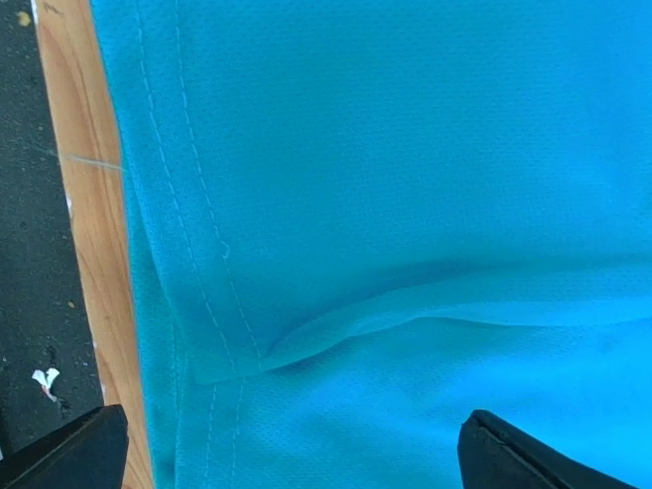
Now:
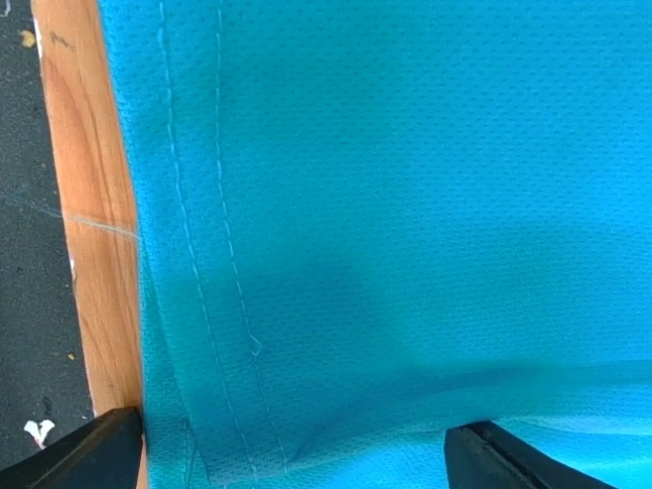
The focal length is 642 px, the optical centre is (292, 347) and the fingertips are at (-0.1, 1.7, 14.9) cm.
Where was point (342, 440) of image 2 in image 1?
[307, 338]
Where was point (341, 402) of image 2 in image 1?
[304, 304]
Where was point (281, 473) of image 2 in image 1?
[257, 373]
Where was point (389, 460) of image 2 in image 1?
[356, 375]
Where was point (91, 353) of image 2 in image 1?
[90, 292]
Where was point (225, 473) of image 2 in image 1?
[207, 366]
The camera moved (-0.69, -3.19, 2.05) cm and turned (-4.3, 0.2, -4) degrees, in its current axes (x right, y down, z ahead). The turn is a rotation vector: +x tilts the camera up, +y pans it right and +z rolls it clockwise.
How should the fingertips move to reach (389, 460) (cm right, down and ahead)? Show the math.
Same point in image 1: (356, 375)
Lens distortion: small
Without the rotation = (356, 375) rotated by (4.3, -0.2, 4) degrees = (353, 331)
Disparity in y = 331 - 460 = -129 px
Pixels from centre = 331 - 347 = -16 px
Depth = (focal length × move down - pixels from centre × move ahead) / disparity = (642 × (-3.19) - (-16) × 2.05) / (-129) = (-2047.98 - (-32.8)) / (-129) = -2015.18 / (-129) = 15.6 cm
Right of the camera = (x - centre x) × depth / focal length = (389 - 292) × 15.6 / 642 = 2.4 cm
Down from the camera = (y - centre y) × depth / focal length = (460 - 347) × 15.6 / 642 = 2.7 cm
Offset = (right, down, depth) - fingertips = (2.4, 2.7, 15.6) - (-0.1, 1.7, 14.9) = (2.5, 1.0, 0.7) cm
Between the fingers? maybe
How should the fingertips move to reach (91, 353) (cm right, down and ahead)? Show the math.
Same point in image 1: (90, 292)
Lens distortion: small
Without the rotation = (90, 292) rotated by (4.3, -0.2, 4) degrees = (92, 229)
Disparity in y = 229 - 353 = -124 px
Pixels from centre = 229 - 347 = -118 px
Depth = (focal length × move down - pixels from centre × move ahead) / disparity = (642 × (-3.19) - (-118) × 2.05) / (-124) = (-2047.98 - (-241.9)) / (-124) = -1806.08 / (-124) = 14.6 cm
Right of the camera = (x - centre x) × depth / focal length = (91 - 292) × 14.6 / 642 = -4.6 cm
Down from the camera = (y - centre y) × depth / focal length = (353 - 347) × 14.6 / 642 = 0.1 cm
Offset = (right, down, depth) - fingertips = (-4.6, 0.1, 14.6) - (-0.1, 1.7, 14.9) = (-4.5, -1.6, -0.3) cm
Between the fingers? maybe
